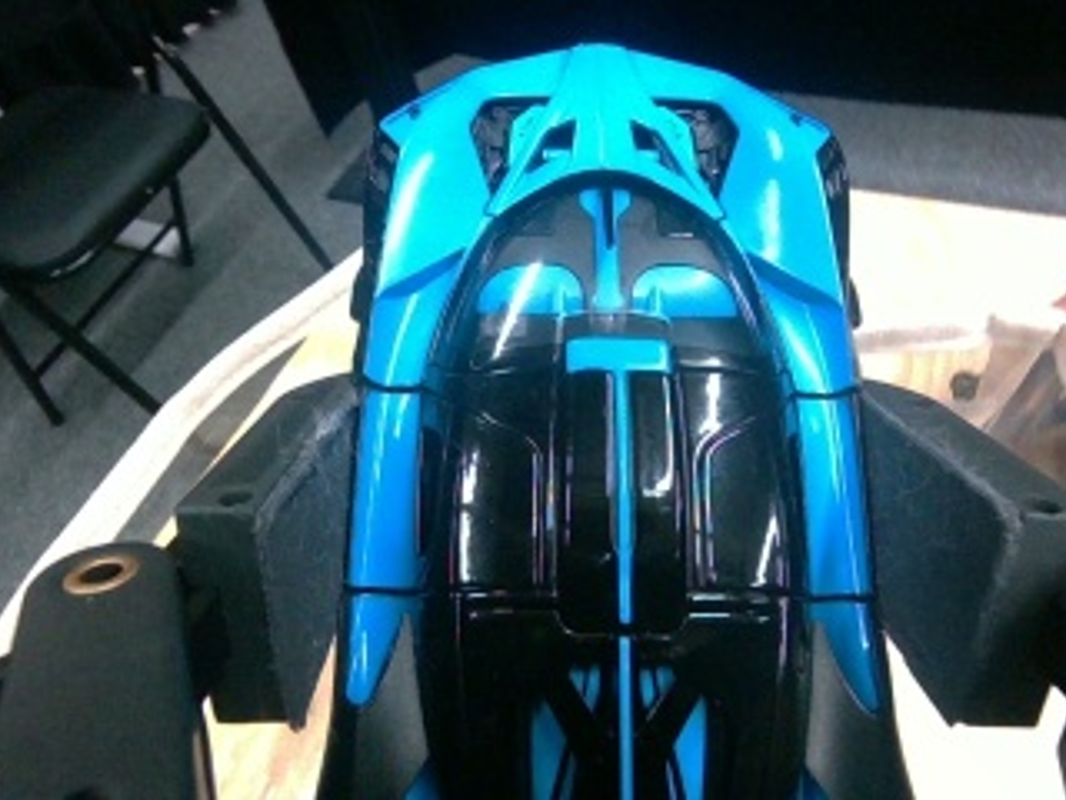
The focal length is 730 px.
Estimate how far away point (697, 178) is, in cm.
8.6
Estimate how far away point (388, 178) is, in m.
0.091
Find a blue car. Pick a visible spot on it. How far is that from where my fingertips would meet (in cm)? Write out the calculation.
Where the fingertips would meet: at (594, 448), depth: about 11.4 cm
Blue car: at (607, 631), depth: about 7.6 cm
Forward = object depth - fingertip depth = 7.6 - 11.4 = -3.8 cm
Right of the fingertips: about -0.2 cm
Down from the fingertips: about 1.7 cm
Total distance = sqrt(forward^2 + right^2 + down^2) = sqrt((-3.8)^2 + (-0.2)^2 + 1.7^2) = 4.2 cm
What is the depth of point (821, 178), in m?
0.087
